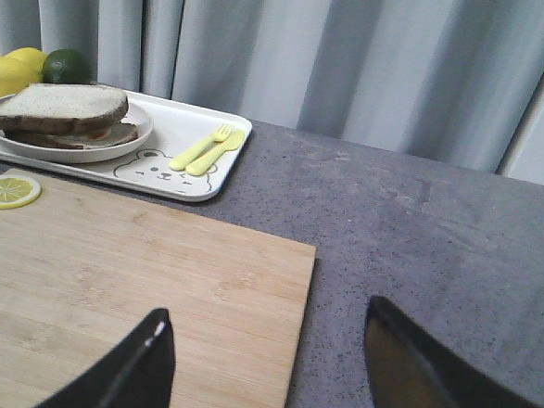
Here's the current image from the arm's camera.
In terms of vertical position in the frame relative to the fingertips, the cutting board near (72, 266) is further up.
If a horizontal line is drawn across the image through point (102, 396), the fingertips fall above it.
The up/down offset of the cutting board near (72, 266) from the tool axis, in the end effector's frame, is 9.9cm down.
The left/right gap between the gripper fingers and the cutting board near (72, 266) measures 15.7cm left.
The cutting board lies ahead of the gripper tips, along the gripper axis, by 22.9cm.
